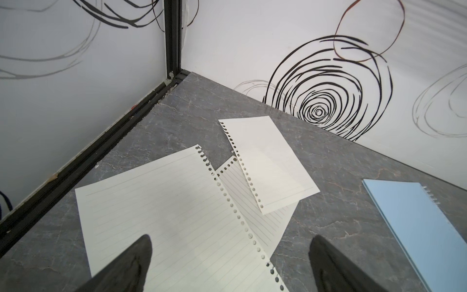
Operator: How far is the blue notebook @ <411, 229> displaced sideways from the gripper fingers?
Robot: Right: 0.352 m
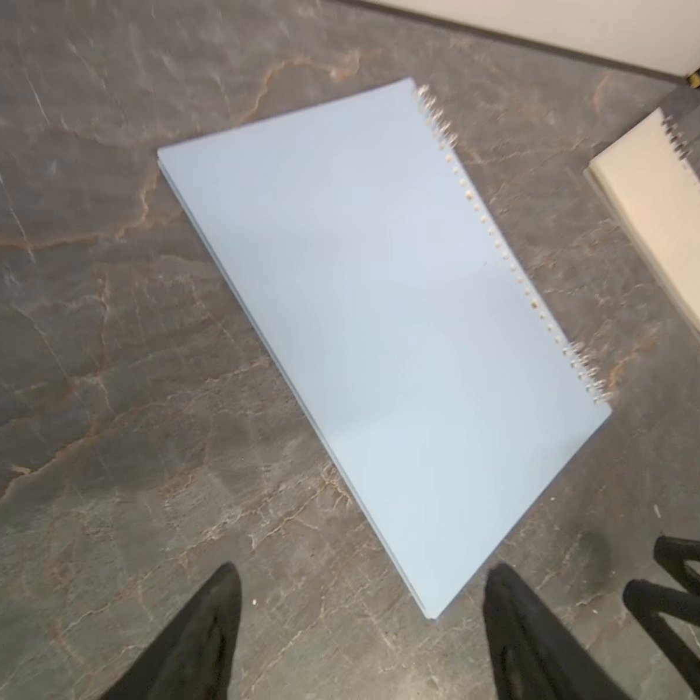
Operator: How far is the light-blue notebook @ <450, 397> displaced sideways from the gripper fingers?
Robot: Right: 0.050 m
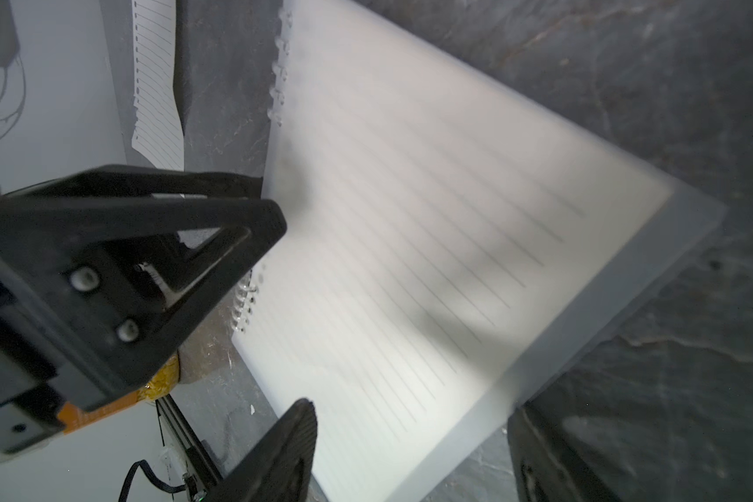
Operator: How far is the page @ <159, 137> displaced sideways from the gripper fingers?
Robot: Left: 0.261 m
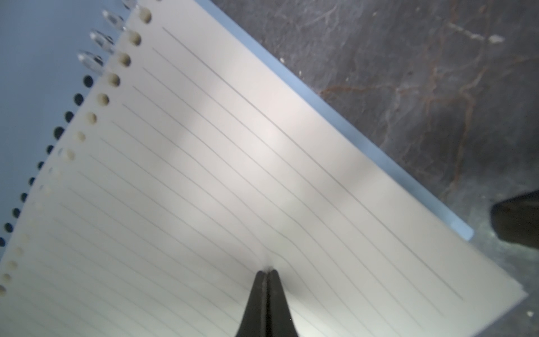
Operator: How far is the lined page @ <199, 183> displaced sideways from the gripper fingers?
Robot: Left: 0.033 m
